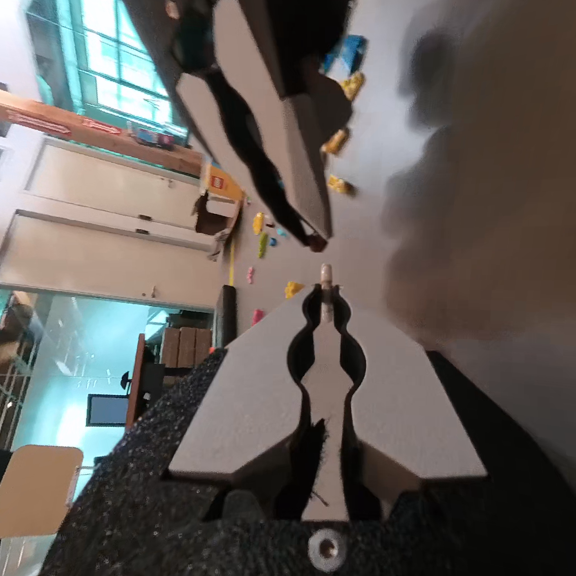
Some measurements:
### I need to know which is nearer the camera, the point at (x=149, y=107) or the point at (x=544, y=482).
The point at (x=544, y=482) is in front.

### I need to know which is nearer the camera, the point at (x=168, y=147) or the point at (x=153, y=416).
The point at (x=153, y=416) is in front.

### I need to know which is nearer the camera, the point at (x=50, y=364) or the point at (x=561, y=32).
The point at (x=561, y=32) is in front.

### How distant is the point at (x=50, y=364) from the point at (x=149, y=107)?
That's roughly 4.003m.

### Need depth of the point at (x=257, y=153) from the camera.
That's 0.183m.

### Straight-line distance, the point at (x=544, y=482) to the point at (x=153, y=416)?
Around 0.082m.

### If I drew a straight line from the point at (x=257, y=153) to the point at (x=561, y=32), how long would it be?
Close to 0.129m.

